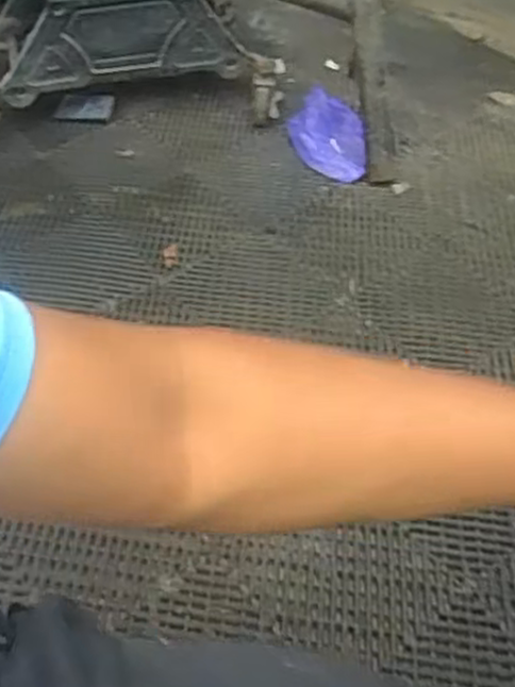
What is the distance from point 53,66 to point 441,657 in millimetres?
1084

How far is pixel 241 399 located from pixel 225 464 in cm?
2.9

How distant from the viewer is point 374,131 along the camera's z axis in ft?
4.536

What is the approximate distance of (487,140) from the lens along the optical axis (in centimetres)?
151.5

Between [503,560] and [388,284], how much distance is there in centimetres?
44.7

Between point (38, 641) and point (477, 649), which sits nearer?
point (38, 641)

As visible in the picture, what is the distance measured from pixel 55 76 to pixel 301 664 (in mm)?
1127

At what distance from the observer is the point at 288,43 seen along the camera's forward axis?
1738 mm

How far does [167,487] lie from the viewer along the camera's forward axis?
34.0cm

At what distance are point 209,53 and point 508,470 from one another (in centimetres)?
122.4

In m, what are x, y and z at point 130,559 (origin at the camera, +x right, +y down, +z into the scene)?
(-0.152, 0.251, 0.961)

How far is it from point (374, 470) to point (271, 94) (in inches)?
48.25

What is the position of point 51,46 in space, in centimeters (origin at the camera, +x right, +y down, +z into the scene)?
(-36.4, -52.7, 132.1)

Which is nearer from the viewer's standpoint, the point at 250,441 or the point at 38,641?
the point at 250,441

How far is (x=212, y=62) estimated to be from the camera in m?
1.455

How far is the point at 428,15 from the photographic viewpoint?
6.073 ft

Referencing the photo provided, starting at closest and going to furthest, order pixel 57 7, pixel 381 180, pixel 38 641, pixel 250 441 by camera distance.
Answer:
pixel 250 441, pixel 38 641, pixel 57 7, pixel 381 180

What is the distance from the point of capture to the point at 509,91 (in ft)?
5.331

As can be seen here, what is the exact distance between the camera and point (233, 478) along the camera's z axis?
357 millimetres

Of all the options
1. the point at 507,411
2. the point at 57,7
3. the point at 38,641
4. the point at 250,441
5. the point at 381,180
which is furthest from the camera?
the point at 381,180

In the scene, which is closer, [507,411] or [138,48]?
[507,411]

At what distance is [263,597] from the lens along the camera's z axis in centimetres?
95.1

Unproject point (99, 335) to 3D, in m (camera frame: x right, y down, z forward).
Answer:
(-0.068, -0.004, 0.339)
